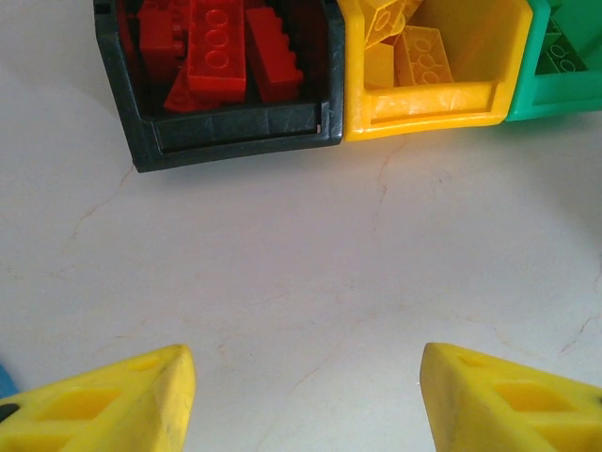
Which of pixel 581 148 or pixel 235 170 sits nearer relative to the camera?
pixel 235 170

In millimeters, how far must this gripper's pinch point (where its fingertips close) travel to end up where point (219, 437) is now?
121

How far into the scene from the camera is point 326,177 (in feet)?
0.81

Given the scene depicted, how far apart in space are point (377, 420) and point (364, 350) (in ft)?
0.12

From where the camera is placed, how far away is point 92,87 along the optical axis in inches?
9.60

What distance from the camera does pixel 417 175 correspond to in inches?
10.23

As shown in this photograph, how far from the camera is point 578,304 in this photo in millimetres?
243

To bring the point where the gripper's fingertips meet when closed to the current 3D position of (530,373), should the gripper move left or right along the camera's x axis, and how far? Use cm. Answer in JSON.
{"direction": "right", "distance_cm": 4.4}

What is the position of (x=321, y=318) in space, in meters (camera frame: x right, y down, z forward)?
(0.011, 0.054, 0.212)

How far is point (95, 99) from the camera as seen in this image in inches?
9.48

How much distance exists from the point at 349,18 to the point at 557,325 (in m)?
0.23

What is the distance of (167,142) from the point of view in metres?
0.20

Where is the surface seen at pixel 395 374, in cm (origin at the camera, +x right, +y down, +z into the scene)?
(5.3, 8.4, 20.8)

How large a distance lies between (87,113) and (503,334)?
0.30m

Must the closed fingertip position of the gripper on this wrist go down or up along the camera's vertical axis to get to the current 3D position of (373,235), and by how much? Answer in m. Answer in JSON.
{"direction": "up", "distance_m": 0.028}

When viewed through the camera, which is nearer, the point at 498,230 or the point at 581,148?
the point at 498,230

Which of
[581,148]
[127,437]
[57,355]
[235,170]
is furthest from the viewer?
[581,148]

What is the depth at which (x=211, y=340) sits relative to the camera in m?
0.20

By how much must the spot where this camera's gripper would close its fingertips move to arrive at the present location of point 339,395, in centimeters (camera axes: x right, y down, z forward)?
(1.9, 5.7, 10.5)

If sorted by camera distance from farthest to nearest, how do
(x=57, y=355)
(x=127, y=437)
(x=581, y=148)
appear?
1. (x=581, y=148)
2. (x=57, y=355)
3. (x=127, y=437)

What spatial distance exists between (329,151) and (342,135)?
0.03m

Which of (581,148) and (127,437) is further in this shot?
(581,148)

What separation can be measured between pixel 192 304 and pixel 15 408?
0.14 meters

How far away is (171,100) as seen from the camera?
0.737 ft

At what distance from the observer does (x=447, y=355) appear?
81mm

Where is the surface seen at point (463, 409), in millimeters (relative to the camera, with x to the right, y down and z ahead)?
(31, 35, 70)

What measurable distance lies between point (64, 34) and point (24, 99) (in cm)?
5.9
